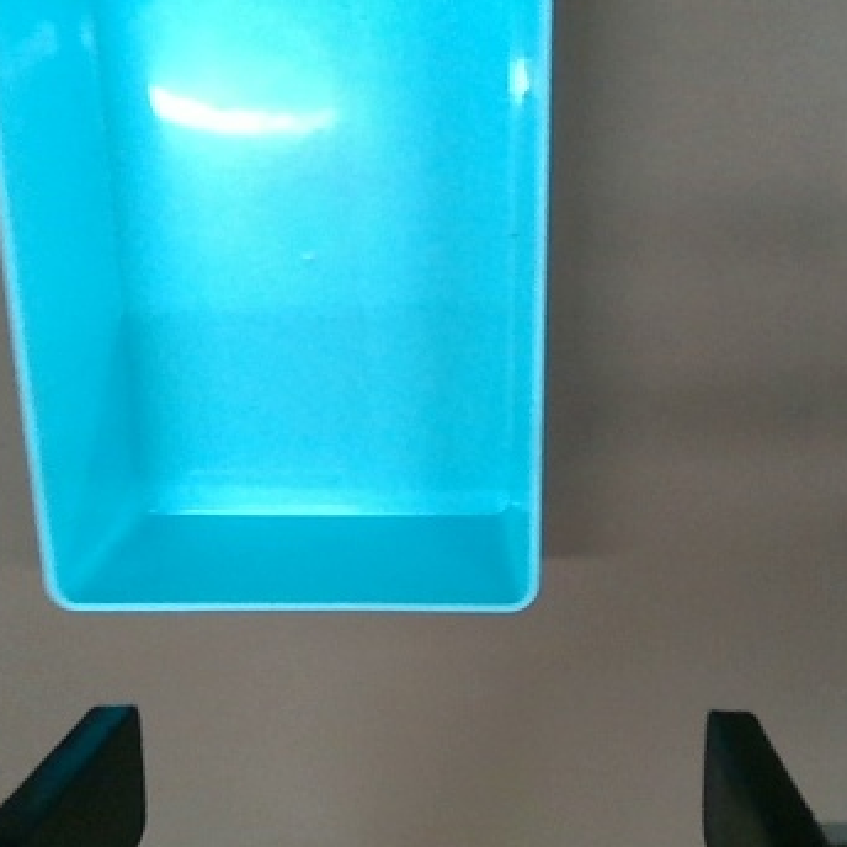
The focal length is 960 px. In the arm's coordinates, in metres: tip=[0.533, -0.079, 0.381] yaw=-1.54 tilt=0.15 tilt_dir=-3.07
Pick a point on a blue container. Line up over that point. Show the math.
Blue container: at (269, 109)
Spot straight below the gripper: (459, 356)
Gap right in the image ≈ -0.097 m
Gap up in the image ≈ 0.136 m
Image right, in the arm's axes = (cos(yaw), sin(yaw)) = (cos(-1.54), sin(-1.54)) = (0.031, -1.000)
Image up, in the arm's axes = (-sin(yaw), cos(yaw)) = (1.000, 0.031)
Move = gap right × image right + gap up × image up = -0.097 × (0.031, -1.000) + 0.136 × (1.000, 0.031) = (0.133, 0.101) m
Goal = tip + move = (0.533, -0.079) + (0.133, 0.101) = (0.666, 0.022) m
Distance to move = √(0.133² + 0.101²) = 0.167 m
Already lined up (within 0.02 m)? 0.167 ≥ 0.02, so no
